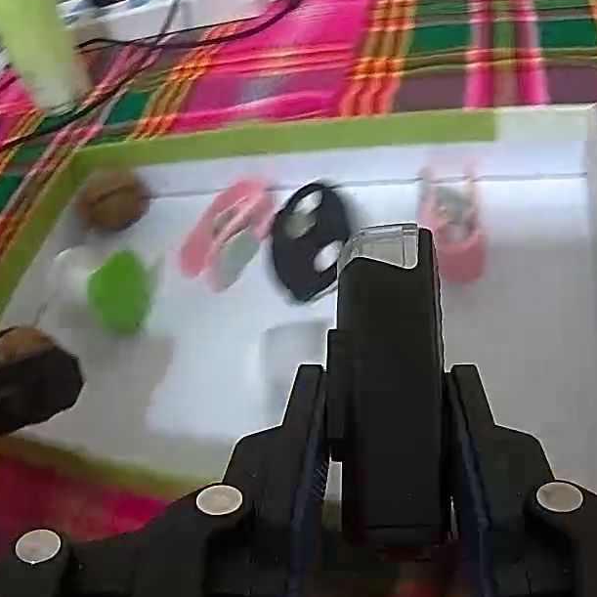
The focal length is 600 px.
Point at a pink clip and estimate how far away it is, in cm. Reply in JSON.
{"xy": [245, 210], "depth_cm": 23.7}
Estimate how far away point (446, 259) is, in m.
0.205
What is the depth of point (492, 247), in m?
0.220
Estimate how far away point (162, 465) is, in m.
0.185
